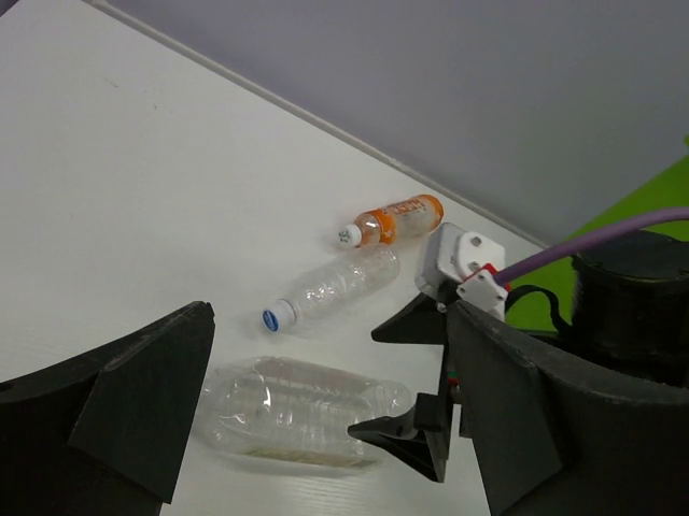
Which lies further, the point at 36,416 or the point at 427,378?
the point at 427,378

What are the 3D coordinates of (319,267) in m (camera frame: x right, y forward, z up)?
(-0.035, 0.515, -0.004)

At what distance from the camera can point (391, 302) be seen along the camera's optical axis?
60.8cm

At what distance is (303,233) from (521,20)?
0.463m

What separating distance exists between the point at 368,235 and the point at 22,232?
0.395 meters

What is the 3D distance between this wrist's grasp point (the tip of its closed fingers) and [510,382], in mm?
70

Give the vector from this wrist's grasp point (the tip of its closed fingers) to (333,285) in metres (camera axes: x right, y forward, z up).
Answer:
(-0.011, 0.340, -0.008)

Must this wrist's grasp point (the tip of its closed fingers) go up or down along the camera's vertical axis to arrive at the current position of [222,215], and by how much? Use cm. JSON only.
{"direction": "up", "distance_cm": 7.7}

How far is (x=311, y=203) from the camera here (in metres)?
0.625

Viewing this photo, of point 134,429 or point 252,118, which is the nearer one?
point 134,429

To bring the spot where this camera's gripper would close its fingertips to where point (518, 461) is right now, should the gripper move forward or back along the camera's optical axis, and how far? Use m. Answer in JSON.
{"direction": "back", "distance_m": 0.058}

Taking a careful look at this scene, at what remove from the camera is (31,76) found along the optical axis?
0.477 metres

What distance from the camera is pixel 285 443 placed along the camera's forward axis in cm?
42.1

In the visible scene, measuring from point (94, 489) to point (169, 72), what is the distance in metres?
0.648

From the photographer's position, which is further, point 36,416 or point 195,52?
point 195,52

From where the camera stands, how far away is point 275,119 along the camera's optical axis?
26.93 inches

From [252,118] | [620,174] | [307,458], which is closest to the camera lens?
[307,458]

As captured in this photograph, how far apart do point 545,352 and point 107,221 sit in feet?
1.490

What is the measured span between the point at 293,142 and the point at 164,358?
0.610 metres

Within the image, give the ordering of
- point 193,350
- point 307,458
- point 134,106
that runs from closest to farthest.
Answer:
1. point 193,350
2. point 307,458
3. point 134,106

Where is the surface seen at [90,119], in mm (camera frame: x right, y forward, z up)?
(-302, 490, 170)

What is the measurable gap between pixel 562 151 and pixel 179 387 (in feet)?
2.886

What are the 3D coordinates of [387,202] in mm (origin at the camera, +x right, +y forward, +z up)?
(69, 738, 108)

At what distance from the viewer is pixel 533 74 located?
698 mm

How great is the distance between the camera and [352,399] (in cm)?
48.6

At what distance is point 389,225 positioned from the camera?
1.990ft

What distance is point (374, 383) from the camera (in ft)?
1.686
